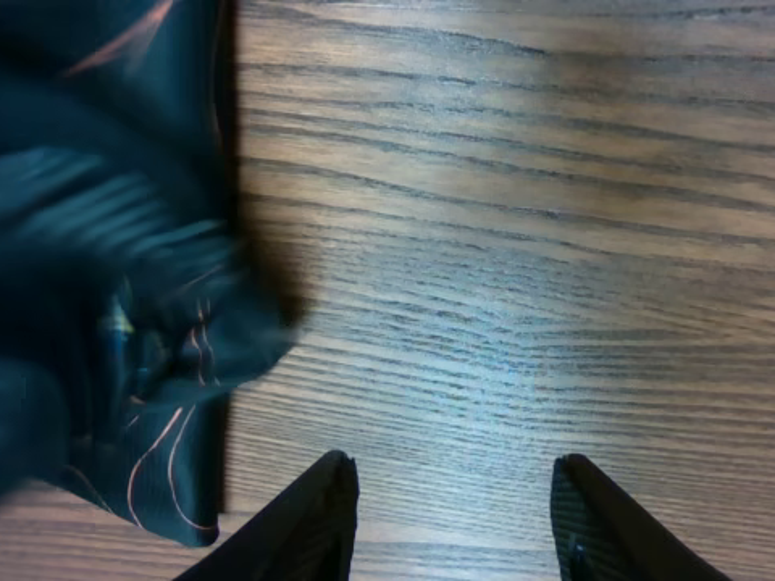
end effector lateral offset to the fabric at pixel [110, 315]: Left 10.0 centimeters
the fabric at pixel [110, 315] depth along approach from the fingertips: 6.3 centimeters
